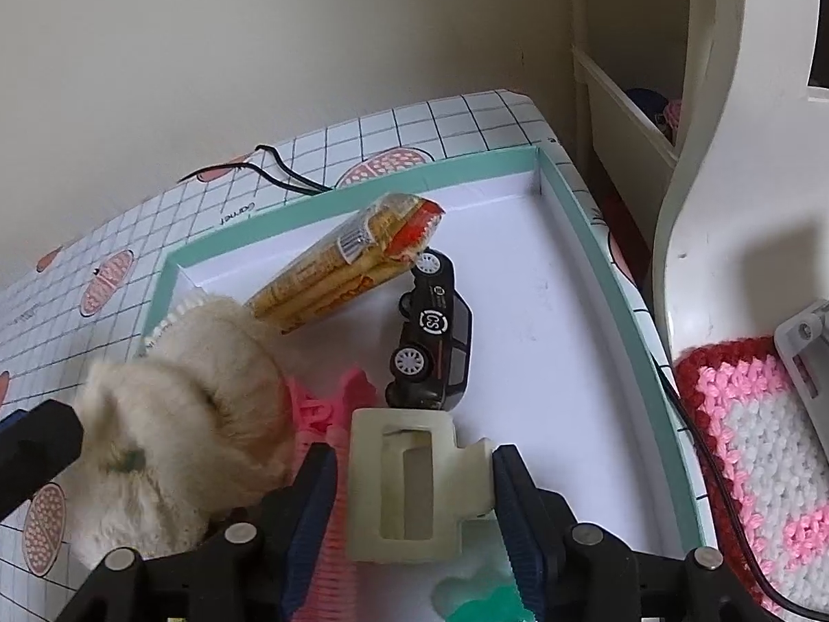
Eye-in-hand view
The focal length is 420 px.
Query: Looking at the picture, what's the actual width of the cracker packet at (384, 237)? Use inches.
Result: 1.0
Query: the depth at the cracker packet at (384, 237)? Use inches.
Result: 5.5
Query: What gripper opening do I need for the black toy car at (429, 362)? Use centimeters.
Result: 2.6
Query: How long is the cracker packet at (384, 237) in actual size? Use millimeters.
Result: 86
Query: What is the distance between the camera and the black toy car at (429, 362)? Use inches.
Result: 5.7
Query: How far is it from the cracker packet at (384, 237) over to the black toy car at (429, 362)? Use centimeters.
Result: 4.5
